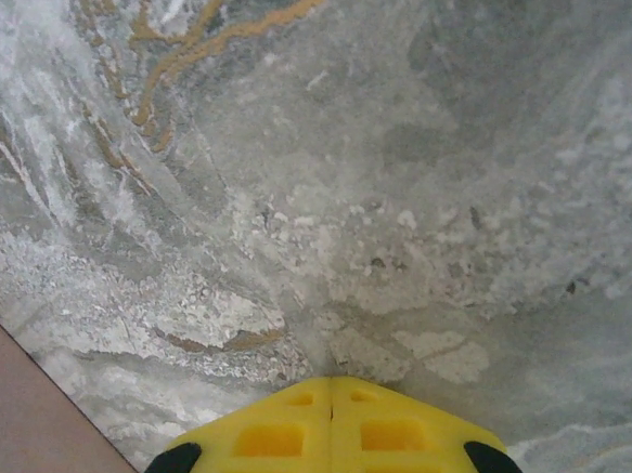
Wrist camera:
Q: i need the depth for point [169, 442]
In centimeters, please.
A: about 13.1cm
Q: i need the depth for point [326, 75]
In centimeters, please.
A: about 6.3cm
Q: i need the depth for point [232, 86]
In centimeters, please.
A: about 7.0cm
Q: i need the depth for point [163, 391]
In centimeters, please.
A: about 12.0cm
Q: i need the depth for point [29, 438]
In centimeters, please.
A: about 13.2cm
